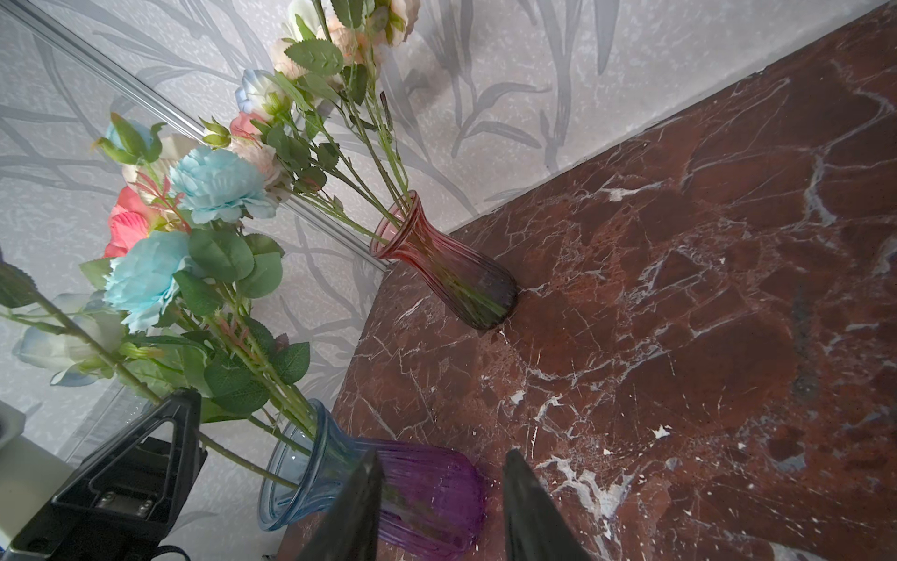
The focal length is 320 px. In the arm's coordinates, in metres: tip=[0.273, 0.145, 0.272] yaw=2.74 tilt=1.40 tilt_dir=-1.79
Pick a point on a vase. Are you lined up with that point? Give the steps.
Vase: pixel (428, 495)
Going straight down, the gripper lands: below the picture
Offset right in the picture ≈ -0.204 m
Offset up in the picture ≈ 0.074 m
Picture right, in the arm's axes = (cos(yaw), sin(yaw)) = (cos(2.74), sin(2.74)) = (-0.920, 0.391)
Picture up, in the arm's axes = (-sin(yaw), cos(yaw)) = (-0.391, -0.920)
Move = offset right × picture right + offset up × picture up = -0.204 × (-0.920, 0.391) + 0.074 × (-0.391, -0.920) = (0.159, -0.148) m
New position = tip + move = (0.273, 0.145) + (0.159, -0.148) = (0.432, -0.003) m
Distance to move = √(0.159² + (-0.148)²) = 0.217 m
Lined up (within 0.02 m)? 0.217 ≥ 0.02, so no
